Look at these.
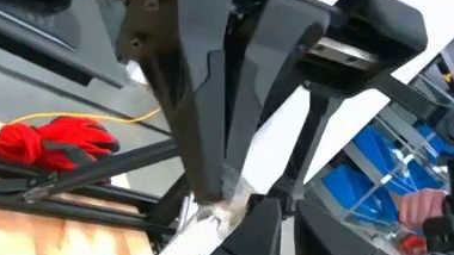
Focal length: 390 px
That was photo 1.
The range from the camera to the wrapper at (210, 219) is 13 cm.
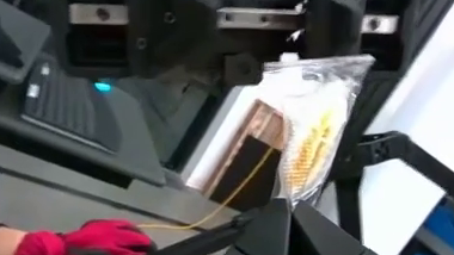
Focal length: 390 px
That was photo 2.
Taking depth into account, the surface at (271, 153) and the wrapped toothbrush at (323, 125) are 336 cm apart.
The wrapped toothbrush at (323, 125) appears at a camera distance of 11 cm.
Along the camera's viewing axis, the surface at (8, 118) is 70 cm out.
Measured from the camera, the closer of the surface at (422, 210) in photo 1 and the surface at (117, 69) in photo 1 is the surface at (422, 210) in photo 1.
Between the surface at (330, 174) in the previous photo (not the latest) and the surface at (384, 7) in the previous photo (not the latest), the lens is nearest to the surface at (384, 7) in the previous photo (not the latest).
